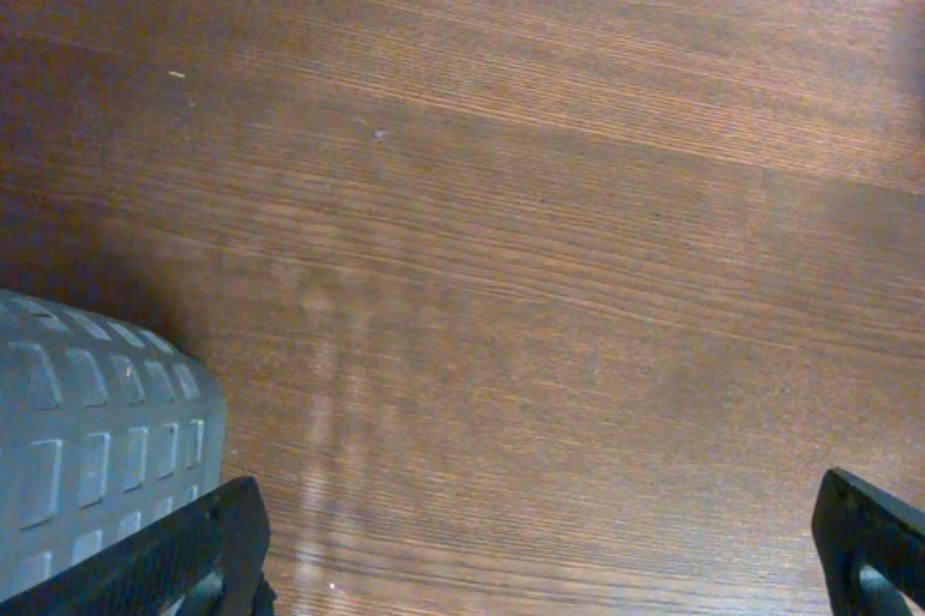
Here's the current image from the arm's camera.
the grey basket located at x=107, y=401 from gripper fingertips: 19.6 centimetres
